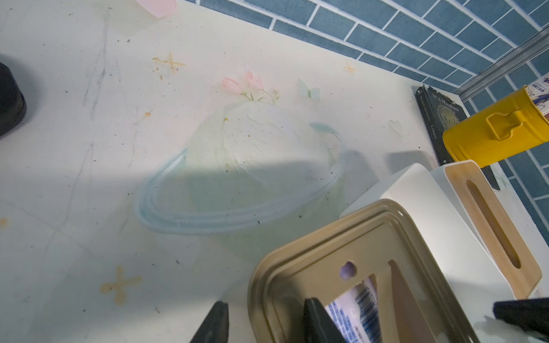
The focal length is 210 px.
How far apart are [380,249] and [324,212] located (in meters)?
0.13

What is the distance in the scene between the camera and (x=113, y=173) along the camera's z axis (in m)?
0.17

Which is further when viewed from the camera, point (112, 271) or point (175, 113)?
point (175, 113)

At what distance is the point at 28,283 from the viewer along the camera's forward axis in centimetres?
12.2

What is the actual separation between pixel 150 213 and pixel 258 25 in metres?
0.34

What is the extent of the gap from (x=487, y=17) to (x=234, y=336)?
0.70 metres

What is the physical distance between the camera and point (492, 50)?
0.56 meters

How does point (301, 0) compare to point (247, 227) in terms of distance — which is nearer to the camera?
point (247, 227)

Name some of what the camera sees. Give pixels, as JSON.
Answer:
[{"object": "purple tissue paper pack", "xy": [356, 311]}]

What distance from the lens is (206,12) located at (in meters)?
0.31

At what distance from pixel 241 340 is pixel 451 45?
68.5cm

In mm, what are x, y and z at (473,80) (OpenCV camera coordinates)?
(571, -243, 649)

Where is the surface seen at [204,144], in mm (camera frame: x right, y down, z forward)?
(-74, -25, 217)

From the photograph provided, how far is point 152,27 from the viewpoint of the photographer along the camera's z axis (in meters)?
0.25

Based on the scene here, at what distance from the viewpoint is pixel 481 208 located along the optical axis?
0.989ft

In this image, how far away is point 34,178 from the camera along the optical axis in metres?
0.14

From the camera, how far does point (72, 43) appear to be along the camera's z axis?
0.20 metres

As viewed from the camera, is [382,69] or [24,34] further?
[382,69]
